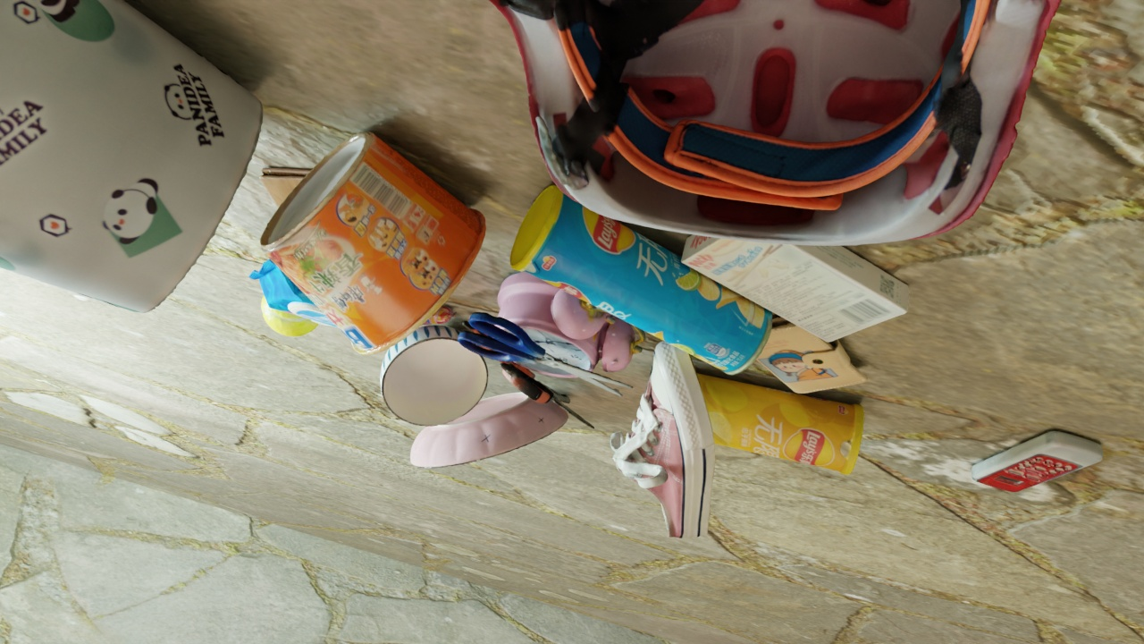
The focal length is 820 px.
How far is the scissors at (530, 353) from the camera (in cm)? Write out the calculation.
Edges: (461, 331), (630, 386)
Real size across the line of sight ≈ 16.2 cm
Apparent size = √((630 - 461)² + (386 - 331)²) = 178 px
Distance = focal length · real size / apparent size = 820 · 16.2 / 178 = 74.6 cm
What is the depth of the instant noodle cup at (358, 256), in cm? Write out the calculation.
Edges: (308, 172), (441, 307)
Real size across the line of sight ≈ 14.7 cm
Apparent size = √((441 - 308)² + (307 - 172)²) = 190 px
Distance = focal length · real size / apparent size = 820 · 14.7 / 190 = 63.4 cm
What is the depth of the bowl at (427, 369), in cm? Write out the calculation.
Edges: (380, 375), (487, 375)
Real size across the line of sight ≈ 11.9 cm
Apparent size = 487 - 380 = 107 px
Distance = focal length · real size / apparent size = 820 · 11.9 / 107 = 91.2 cm
